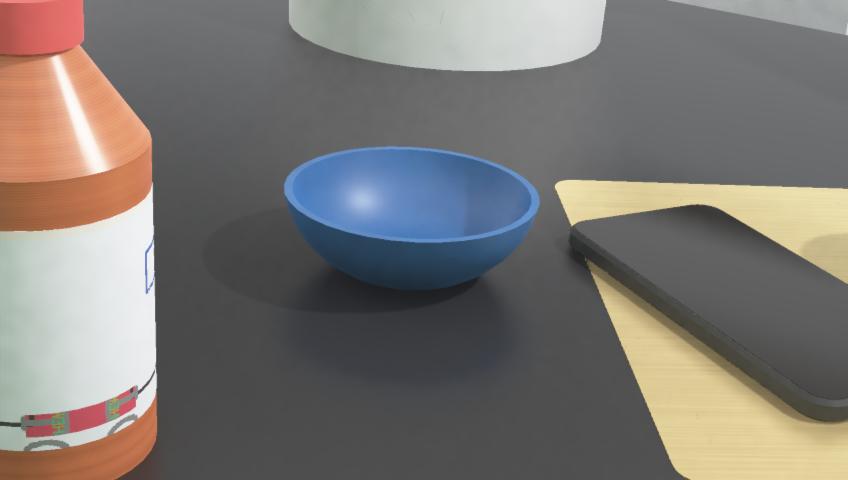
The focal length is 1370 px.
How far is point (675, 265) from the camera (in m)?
0.520
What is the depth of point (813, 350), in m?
0.463
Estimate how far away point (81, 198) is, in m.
0.344
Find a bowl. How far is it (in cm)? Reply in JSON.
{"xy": [413, 210], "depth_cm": 55.1}
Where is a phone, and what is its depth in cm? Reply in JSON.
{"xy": [734, 297], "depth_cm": 49.7}
